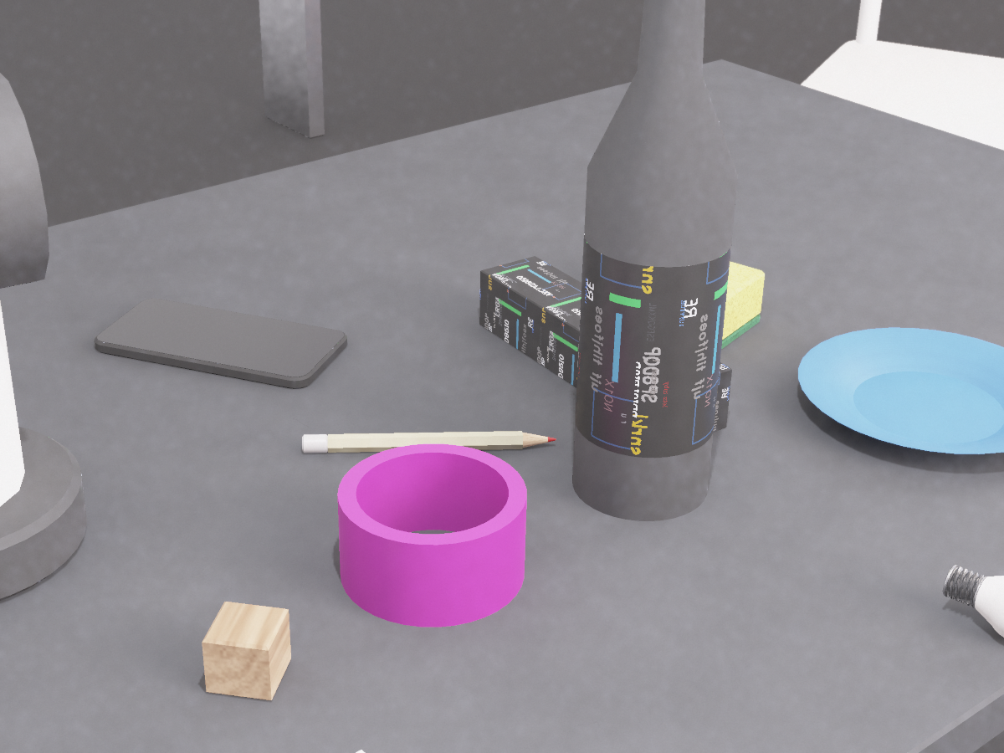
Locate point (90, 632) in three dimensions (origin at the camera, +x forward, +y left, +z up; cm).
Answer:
(75.1, 19.7, -12.3)

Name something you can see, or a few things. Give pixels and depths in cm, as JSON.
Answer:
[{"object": "block", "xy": [247, 650], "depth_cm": 69.7}]

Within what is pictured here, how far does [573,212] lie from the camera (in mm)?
1235

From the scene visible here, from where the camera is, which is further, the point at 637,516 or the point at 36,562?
the point at 637,516

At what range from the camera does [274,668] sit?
70.8 centimetres

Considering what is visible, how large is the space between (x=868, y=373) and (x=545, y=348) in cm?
20.5

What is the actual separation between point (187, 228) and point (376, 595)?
0.514 meters

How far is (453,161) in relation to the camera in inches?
52.42

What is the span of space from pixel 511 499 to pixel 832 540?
18.4 cm

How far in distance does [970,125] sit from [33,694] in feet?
4.965

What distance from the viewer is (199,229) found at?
1190 mm

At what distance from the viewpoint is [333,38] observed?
383.8 centimetres

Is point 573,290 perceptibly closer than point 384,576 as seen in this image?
No

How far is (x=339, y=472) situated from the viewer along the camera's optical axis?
0.885 m

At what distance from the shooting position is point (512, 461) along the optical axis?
899 mm

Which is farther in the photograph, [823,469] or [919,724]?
[823,469]

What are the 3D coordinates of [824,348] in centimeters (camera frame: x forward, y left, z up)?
(99.6, -20.5, 1.8)

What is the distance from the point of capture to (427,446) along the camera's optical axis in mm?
818
